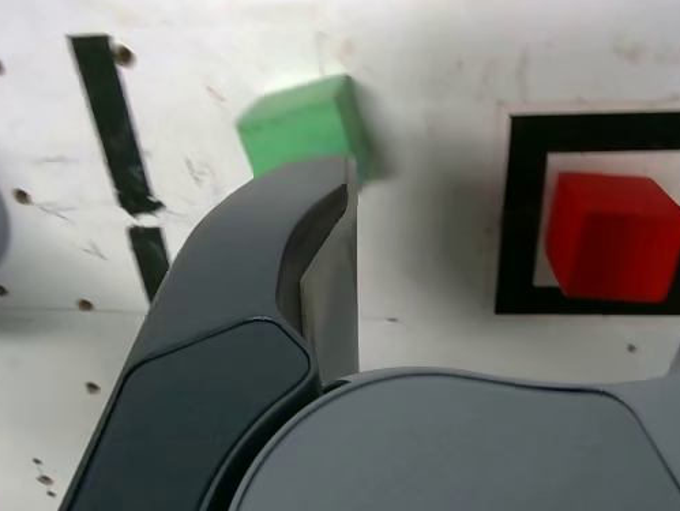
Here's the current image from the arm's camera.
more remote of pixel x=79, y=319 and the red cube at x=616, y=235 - pixel x=79, y=319
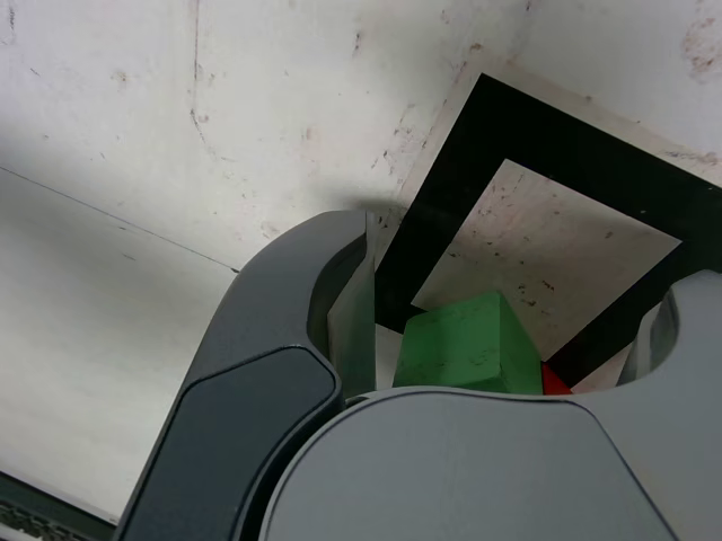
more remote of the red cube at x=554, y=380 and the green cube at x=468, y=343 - the red cube
